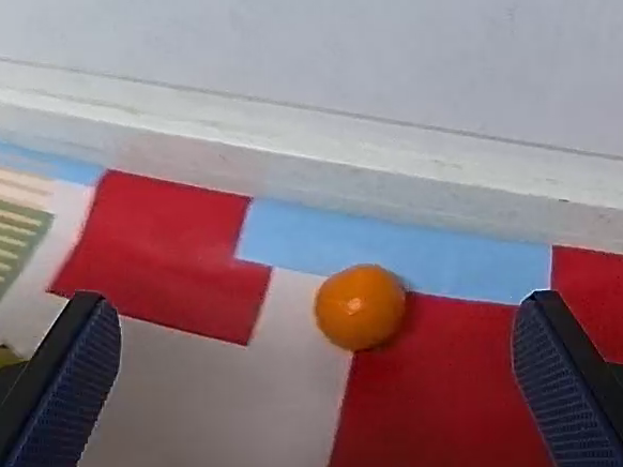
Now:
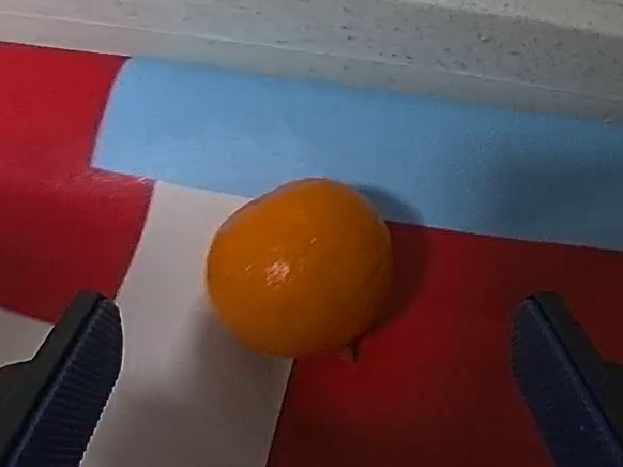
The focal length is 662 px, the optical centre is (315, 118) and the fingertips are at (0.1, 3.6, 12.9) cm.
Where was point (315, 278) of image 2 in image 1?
[373, 313]
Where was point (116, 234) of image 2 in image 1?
[249, 295]
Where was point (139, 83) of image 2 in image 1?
[262, 212]
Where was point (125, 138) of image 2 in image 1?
[254, 241]
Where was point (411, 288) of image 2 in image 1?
[416, 326]
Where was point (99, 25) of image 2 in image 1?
[234, 177]
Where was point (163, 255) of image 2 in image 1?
[278, 308]
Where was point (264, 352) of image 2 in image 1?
[343, 351]
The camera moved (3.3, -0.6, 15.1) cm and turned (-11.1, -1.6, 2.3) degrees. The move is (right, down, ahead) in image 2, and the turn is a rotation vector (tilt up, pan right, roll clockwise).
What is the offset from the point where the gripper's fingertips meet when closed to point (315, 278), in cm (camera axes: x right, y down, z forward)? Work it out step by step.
Match in image 1: (373, 313)
Lens distortion: small
With the camera's turn undone = (373, 313) rotated by (11.1, 1.6, -2.3) degrees = (394, 177)
Shift in y = 177 - 278 = -101 px
Pixels from centre = 177 - 118 = 59 px
Depth = (focal length · move down - pixels from centre · move ahead) / shift = (662 · (-0.6) - 59 · 15.1) / (-101) = (-397.2 - 890.9) / (-101) = -1288.1 / (-101) = 12.8 cm
Right of the camera = (x - centre x) · depth / focal length = (315 - 315) · 12.8 / 662 = 0.0 cm
Down from the camera = (y - centre y) · depth / focal length = (278 - 118) · 12.8 / 662 = 3.1 cm
From the fingertips = (right, down, depth) - fingertips = (0.0, 3.1, 12.8) - (0.1, 3.6, 12.9) = (-0.1, -0.5, -0.1) cm
If I closed now, would that point be between the fingertips? yes
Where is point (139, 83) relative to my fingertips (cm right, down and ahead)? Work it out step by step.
Match in image 1: (262, 212)
Lens distortion: small
With the camera's turn undone = (262, 212) rotated by (11.1, 1.6, -2.3) degrees = (282, 85)
Shift in x = 282 - 139 = 143 px
Pixels from centre = 282 - 315 = -33 px
Depth = (focal length · move right - pixels from centre · move ahead) / shift = (662 · 3.3 - (-33) · 15.1) / 143 = (2184.6 - (-498.3)) / 143 = 2682.9 / 143 = 18.8 cm
Right of the camera = (x - centre x) · depth / focal length = (139 - 315) · 18.8 / 662 = -5.0 cm
Down from the camera = (y - centre y) · depth / focal length = (83 - 118) · 18.8 / 662 = -1.0 cm
From the fingertips = (right, down, depth) - fingertips = (-5.0, -1.0, 18.8) - (0.1, 3.6, 12.9) = (-5.1, -4.6, 5.9) cm
If I closed now, would that point be between the fingertips? no
